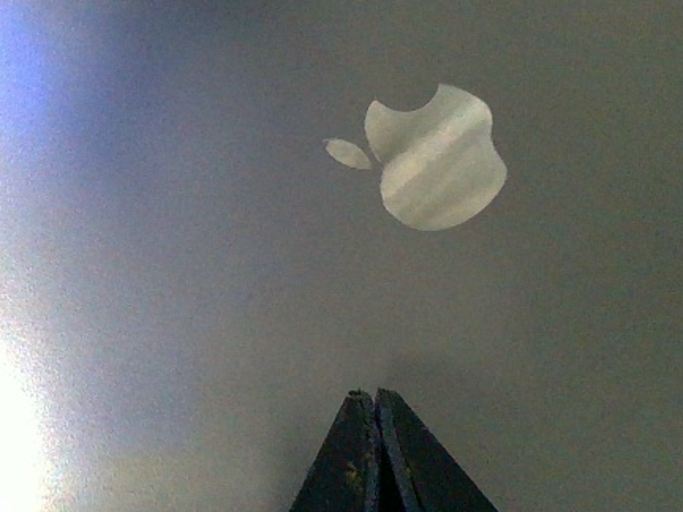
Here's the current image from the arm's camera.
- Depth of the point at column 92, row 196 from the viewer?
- roughly 10.7 centimeters
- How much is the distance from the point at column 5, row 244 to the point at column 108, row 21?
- roughly 4.5 centimeters
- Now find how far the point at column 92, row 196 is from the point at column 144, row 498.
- roughly 5.2 centimeters
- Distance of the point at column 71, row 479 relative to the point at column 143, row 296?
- roughly 3.2 centimeters
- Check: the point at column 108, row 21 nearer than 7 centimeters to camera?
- no
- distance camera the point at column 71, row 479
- roughly 9.9 centimeters
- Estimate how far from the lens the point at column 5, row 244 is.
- roughly 10.3 centimeters
